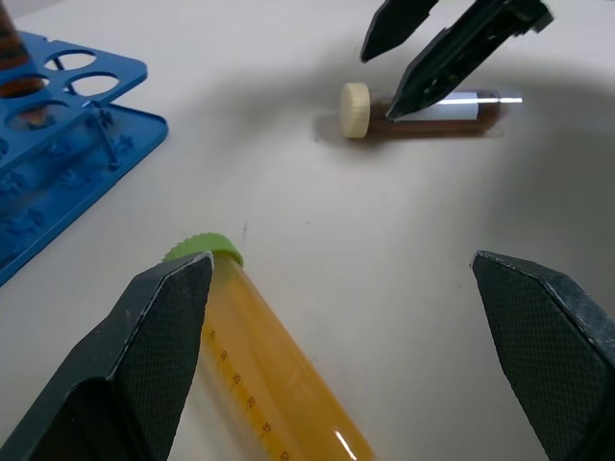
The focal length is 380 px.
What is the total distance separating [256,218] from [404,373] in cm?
10.2

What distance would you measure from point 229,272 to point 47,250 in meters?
0.10

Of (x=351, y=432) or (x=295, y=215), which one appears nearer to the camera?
(x=351, y=432)

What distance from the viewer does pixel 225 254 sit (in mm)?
153

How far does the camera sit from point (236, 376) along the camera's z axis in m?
0.13

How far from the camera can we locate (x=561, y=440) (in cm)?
6.6

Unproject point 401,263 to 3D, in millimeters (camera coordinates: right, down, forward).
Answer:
(43, 15, 177)

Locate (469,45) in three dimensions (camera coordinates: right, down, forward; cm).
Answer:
(7.8, -9.0, 18.2)

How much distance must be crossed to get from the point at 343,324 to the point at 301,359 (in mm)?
32

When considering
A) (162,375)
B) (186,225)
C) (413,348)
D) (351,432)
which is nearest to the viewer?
(162,375)

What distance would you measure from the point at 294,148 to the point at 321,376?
5.52 inches

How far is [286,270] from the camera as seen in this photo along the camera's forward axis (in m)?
0.17

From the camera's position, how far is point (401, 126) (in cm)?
23.9

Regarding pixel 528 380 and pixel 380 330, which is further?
pixel 380 330

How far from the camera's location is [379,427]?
0.13 m

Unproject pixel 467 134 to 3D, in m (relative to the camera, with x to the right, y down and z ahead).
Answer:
(0.102, -0.063, 0.244)

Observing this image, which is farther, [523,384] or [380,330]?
[380,330]

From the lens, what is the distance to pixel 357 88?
0.758 ft

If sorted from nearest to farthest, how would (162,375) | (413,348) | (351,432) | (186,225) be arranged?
(162,375) < (351,432) < (413,348) < (186,225)

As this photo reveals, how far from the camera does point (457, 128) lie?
0.799ft

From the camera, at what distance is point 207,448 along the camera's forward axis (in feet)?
0.42

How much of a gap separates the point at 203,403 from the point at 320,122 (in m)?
0.18

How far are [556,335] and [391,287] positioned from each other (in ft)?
0.33
